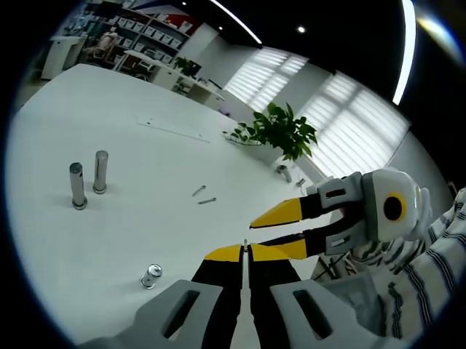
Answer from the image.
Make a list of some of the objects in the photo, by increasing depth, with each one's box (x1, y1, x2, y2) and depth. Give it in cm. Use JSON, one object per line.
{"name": "silver metal cylinder", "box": [140, 264, 162, 289], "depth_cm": 9.6}
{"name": "green potted plant", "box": [223, 103, 317, 164], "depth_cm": 78.6}
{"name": "white desk", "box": [113, 50, 225, 111], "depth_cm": 195.4}
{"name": "green potted plant", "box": [175, 57, 190, 71], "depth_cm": 222.9}
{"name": "office chair", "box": [135, 49, 158, 81], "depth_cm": 256.5}
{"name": "black computer monitor", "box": [182, 60, 202, 77], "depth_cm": 261.4}

